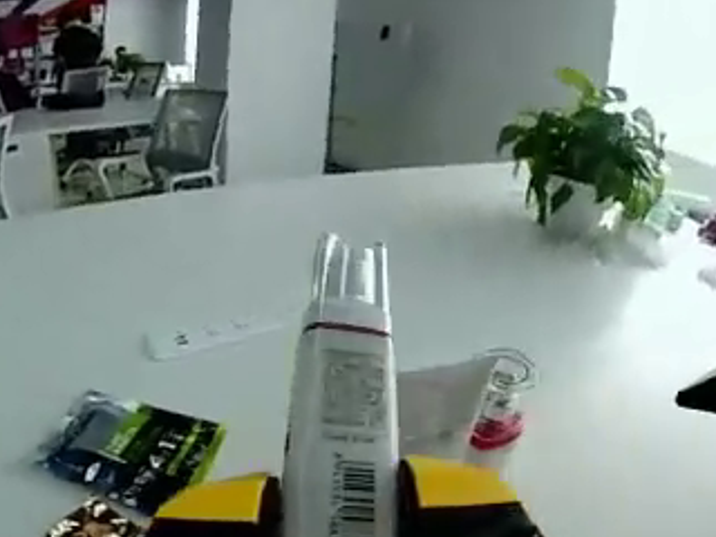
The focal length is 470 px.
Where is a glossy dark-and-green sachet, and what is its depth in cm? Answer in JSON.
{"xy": [124, 444], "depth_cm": 37.3}
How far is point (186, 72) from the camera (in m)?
5.001
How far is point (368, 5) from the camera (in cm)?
344.6
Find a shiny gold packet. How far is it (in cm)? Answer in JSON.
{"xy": [95, 531], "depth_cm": 28.5}
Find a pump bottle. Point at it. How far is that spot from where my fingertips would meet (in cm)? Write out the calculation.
Where the fingertips would meet: at (319, 430), depth ≈ 12.4 cm
Pump bottle: at (341, 439), depth ≈ 10.7 cm
Ahead = object depth − fingertip depth = 10.7 − 12.4 = -1.7 cm
Right of the fingertips ≈ 0.6 cm
Down from the fingertips ≈ -0.4 cm
Total distance = √(ahead² + right² + down²) = √((-1.7)² + 0.6² + (-0.4)²) = 1.8 cm
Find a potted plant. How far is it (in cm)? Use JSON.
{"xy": [582, 155], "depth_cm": 84.6}
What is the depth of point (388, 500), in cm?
9.7
